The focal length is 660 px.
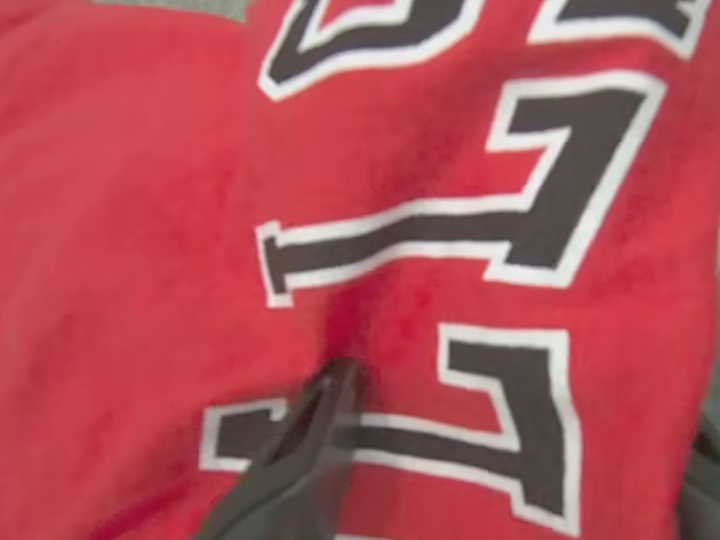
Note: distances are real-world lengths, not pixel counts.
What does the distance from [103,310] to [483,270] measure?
70 millimetres

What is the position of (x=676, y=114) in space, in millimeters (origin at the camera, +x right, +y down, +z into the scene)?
(40, -20, 81)

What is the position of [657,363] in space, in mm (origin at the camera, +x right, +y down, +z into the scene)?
(36, 11, 75)

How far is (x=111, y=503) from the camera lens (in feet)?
0.36

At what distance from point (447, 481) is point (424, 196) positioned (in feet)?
0.13

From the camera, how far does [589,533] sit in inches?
2.94

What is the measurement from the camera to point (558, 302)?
7.9cm

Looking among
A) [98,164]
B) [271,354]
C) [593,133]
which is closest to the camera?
[593,133]

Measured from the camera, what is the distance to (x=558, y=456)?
0.255 ft

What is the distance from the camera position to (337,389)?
0.311 feet

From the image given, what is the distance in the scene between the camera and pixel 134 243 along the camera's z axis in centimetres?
12.3

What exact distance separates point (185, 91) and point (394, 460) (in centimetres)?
8.5

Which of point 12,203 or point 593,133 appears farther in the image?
point 12,203

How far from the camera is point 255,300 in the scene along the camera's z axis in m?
0.11

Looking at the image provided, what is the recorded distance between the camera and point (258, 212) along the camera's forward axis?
10.8 cm

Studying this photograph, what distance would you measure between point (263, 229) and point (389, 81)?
3.2cm

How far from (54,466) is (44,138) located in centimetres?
6.5

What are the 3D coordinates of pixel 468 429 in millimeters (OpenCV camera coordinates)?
(15, 21, 86)

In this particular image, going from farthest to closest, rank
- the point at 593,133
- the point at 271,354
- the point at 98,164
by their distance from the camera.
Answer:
1. the point at 98,164
2. the point at 271,354
3. the point at 593,133

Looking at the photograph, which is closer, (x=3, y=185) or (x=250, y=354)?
(x=250, y=354)

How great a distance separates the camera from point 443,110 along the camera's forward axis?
8.9 cm
